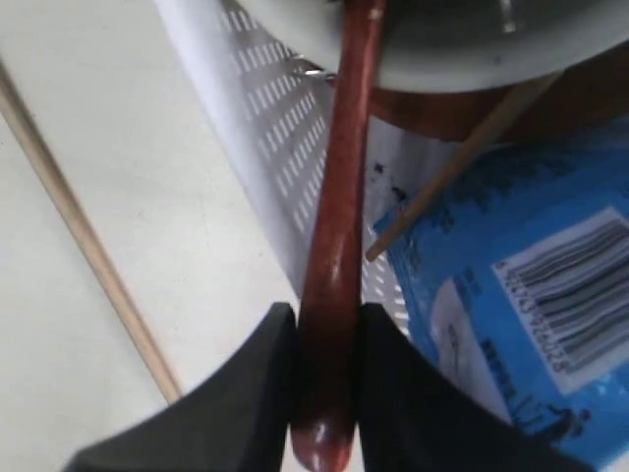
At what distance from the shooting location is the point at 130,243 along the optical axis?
0.720 ft

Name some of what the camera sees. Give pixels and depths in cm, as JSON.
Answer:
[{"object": "barcode", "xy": [575, 295], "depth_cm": 9.2}, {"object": "single pale bowl", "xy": [472, 49], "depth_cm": 10.1}, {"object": "blue packet", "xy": [531, 315], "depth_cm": 9.5}]

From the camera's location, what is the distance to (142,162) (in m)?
0.20

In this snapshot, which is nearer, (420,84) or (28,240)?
(420,84)

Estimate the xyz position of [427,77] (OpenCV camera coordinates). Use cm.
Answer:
(2.4, -3.0, 10.4)

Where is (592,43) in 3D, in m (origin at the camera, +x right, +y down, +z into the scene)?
(0.050, -0.031, 0.088)

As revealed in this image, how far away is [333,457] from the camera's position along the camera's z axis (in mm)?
102

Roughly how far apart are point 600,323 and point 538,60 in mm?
49

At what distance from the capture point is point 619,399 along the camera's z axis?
0.245 feet

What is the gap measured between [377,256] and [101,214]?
0.407ft

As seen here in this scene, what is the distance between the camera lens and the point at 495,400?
88 millimetres

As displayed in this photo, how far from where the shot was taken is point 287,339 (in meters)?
0.10

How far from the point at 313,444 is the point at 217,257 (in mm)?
127

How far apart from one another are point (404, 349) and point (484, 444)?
3.2cm

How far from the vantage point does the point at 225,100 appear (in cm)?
10.3

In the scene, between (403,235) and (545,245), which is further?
(403,235)

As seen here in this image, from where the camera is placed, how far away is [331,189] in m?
0.11

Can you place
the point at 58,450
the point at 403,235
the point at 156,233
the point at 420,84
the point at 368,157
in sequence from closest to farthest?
the point at 420,84, the point at 403,235, the point at 368,157, the point at 156,233, the point at 58,450
